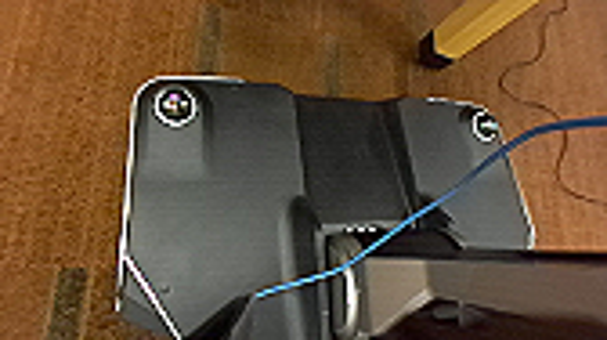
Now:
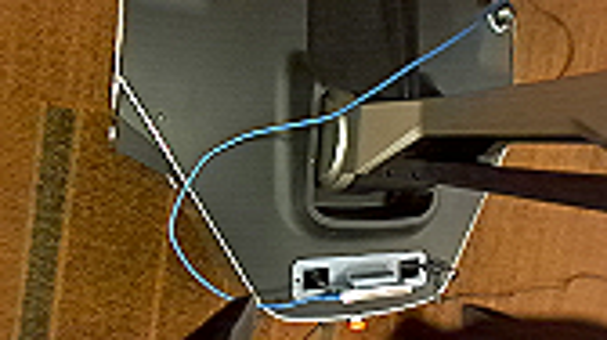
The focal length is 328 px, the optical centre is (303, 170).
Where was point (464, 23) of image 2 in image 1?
[453, 140]
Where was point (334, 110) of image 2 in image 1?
[338, 263]
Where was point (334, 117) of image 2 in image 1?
[338, 273]
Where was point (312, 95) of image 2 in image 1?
[315, 241]
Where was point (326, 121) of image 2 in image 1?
[331, 276]
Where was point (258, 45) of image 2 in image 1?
[257, 199]
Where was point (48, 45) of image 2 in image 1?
[66, 209]
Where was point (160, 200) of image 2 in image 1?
out of view
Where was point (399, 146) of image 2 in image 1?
[410, 309]
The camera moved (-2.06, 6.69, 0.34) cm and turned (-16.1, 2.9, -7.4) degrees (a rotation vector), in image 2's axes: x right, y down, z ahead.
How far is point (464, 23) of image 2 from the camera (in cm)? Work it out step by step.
Same point in image 1: (453, 140)
Lens distortion: small
With the camera's turn undone = (453, 140) rotated by (16.1, -2.9, 7.4) degrees = (450, 64)
Disparity in y = 64 − 23 = 41 px
Pixels from centre = 64 − 170 = -106 px
Depth = (focal length × move down − pixels from centre × move ahead) / disparity = (328 × 6.69 − (-106) × 0.34) / 41 = (2194.32 − (-36.04)) / 41 = 2230.36 / 41 = 54.4 cm
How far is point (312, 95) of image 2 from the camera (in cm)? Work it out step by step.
Same point in image 1: (315, 241)
Lens distortion: small
With the camera's turn undone = (315, 241) rotated by (16.1, -2.9, 7.4) degrees = (295, 148)
Disparity in y = 148 − 95 = 53 px
Pixels from centre = 148 − 170 = -22 px
Depth = (focal length × move down − pixels from centre × move ahead) / disparity = (328 × 6.69 − (-22) × 0.34) / 53 = (2194.32 − (-7.48)) / 53 = 2201.8 / 53 = 41.5 cm
